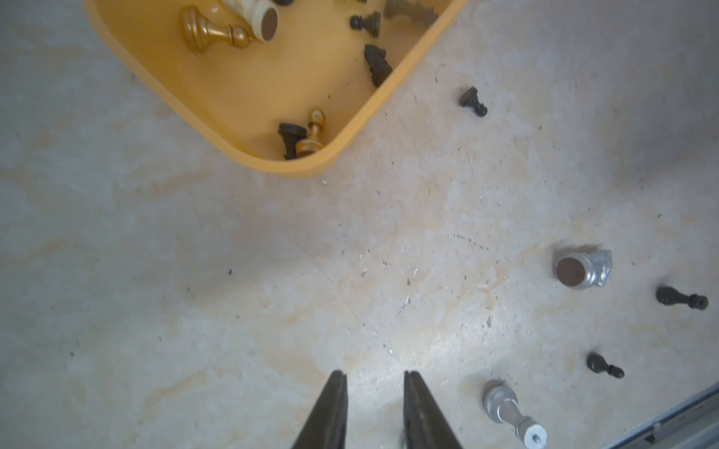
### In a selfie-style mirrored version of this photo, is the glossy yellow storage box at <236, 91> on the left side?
No.

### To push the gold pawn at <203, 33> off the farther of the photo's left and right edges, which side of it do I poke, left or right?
Left.

